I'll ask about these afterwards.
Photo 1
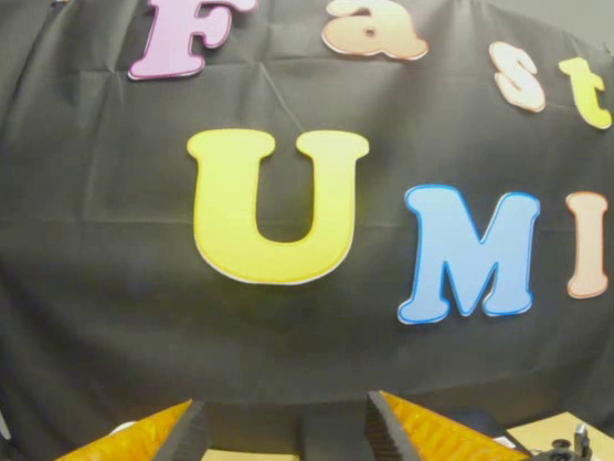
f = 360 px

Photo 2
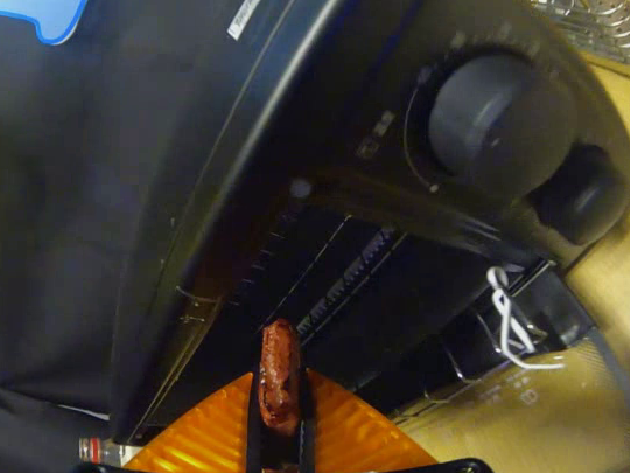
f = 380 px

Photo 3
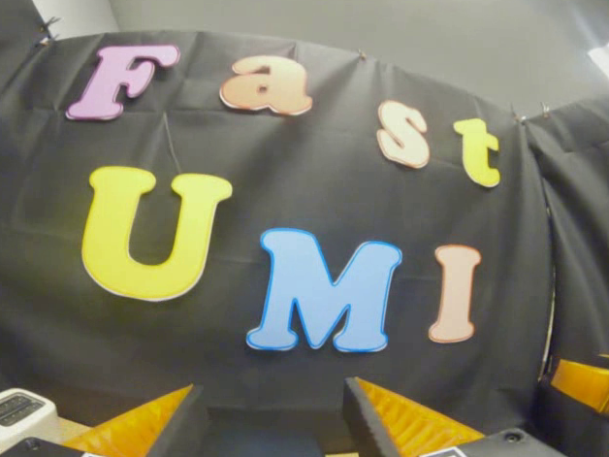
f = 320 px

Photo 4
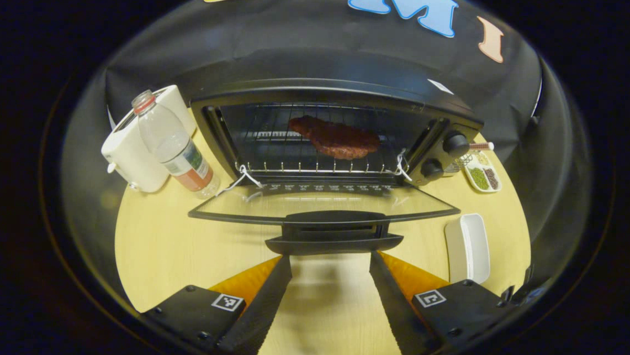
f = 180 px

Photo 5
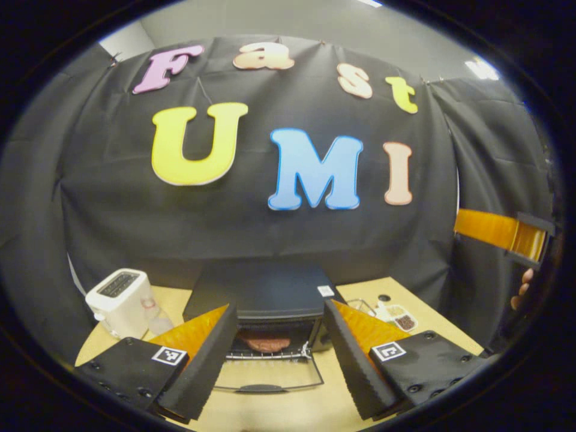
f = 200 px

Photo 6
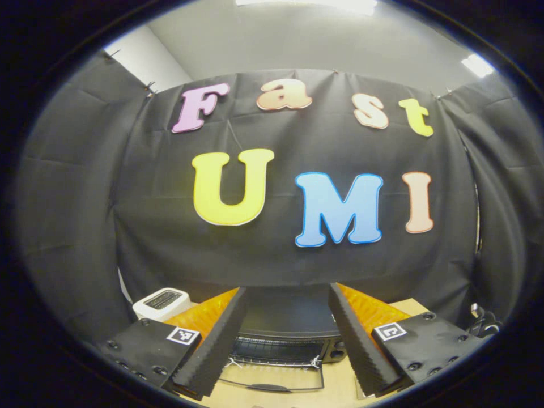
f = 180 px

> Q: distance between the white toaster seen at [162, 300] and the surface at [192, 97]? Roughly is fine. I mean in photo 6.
110 centimeters
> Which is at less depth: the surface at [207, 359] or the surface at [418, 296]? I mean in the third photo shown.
The surface at [207, 359]
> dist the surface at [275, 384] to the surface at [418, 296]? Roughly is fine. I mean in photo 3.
44 centimeters
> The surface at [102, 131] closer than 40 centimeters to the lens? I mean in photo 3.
No
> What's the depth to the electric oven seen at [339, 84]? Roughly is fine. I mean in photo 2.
7 centimeters
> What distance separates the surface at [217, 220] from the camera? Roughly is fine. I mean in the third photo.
69 centimeters
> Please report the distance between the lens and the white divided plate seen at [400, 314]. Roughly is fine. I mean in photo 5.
51 centimeters
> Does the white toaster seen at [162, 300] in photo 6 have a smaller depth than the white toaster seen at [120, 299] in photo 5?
No
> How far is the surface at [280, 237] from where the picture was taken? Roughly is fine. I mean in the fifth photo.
65 centimeters
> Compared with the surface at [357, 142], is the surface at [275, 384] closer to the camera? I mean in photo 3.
Yes
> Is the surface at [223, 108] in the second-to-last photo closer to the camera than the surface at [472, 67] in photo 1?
Yes
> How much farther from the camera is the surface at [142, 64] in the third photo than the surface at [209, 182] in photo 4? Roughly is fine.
48 centimeters
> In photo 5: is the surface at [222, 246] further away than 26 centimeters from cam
Yes
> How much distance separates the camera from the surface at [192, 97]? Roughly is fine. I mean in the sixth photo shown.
78 centimeters
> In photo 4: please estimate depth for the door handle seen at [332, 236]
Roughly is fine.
14 centimeters
